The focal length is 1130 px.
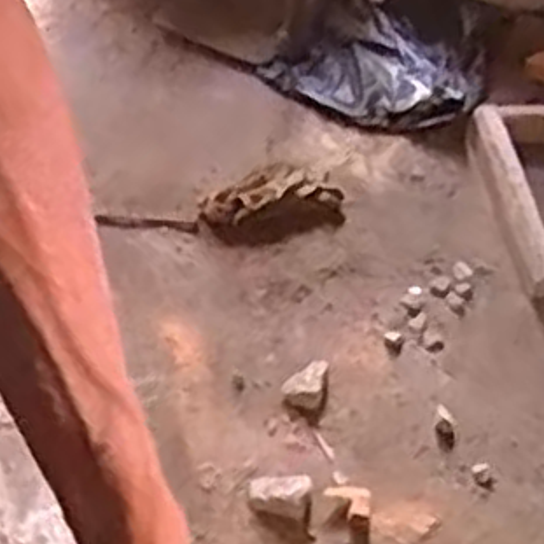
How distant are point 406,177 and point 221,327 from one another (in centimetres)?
46.9

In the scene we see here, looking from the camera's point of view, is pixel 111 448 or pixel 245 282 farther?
pixel 245 282

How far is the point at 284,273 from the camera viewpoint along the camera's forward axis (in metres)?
1.82

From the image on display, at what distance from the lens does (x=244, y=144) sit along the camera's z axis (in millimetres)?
2101

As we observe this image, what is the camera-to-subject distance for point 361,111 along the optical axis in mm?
2080

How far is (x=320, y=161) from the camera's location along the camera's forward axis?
203.0 cm

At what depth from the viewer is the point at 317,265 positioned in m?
1.82

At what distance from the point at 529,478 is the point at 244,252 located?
58.0 cm

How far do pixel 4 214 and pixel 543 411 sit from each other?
1358mm

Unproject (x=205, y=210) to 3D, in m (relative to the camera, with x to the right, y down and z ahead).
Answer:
(-0.110, -0.101, 1.862)

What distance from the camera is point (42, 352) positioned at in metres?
0.40

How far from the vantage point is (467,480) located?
1550mm

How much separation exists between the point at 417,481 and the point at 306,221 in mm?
518

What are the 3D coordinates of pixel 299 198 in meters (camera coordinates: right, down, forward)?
(0.045, -0.121, 1.878)

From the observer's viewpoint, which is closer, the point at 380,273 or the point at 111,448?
the point at 111,448

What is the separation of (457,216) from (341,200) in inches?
8.19

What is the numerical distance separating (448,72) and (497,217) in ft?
1.31

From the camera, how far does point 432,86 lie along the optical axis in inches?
84.87

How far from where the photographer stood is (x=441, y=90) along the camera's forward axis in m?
2.16

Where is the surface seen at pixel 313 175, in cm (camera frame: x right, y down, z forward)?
(7.0, -16.2, 192.0)
